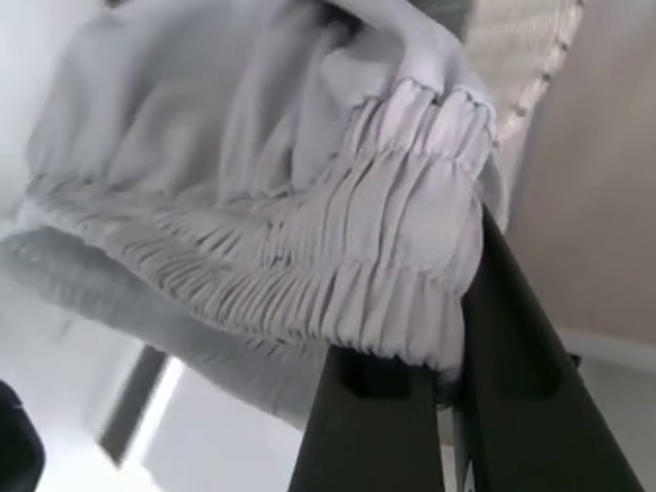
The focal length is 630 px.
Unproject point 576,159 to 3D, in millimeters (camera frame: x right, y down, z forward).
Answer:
(445, -155, 1099)

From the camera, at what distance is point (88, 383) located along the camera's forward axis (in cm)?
80.8

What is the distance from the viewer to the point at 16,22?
721 millimetres

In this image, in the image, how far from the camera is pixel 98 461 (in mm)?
827

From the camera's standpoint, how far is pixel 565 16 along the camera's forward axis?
0.53 m

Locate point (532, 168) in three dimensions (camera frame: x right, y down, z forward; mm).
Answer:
(383, -144, 1161)

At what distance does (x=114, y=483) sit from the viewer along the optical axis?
2.760 ft

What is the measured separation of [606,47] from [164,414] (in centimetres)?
97.6

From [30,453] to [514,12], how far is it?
1.731ft

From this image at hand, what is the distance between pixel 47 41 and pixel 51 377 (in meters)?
0.40

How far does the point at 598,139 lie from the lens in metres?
1.08

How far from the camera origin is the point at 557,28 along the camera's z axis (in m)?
0.53

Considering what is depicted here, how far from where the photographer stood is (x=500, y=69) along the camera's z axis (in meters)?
0.56

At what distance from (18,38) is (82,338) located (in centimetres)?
35.9

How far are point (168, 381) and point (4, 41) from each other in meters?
0.43

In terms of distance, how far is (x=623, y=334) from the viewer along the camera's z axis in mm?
978

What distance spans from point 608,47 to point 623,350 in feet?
1.82

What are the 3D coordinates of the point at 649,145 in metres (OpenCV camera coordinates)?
(0.536, -0.167, 1.015)
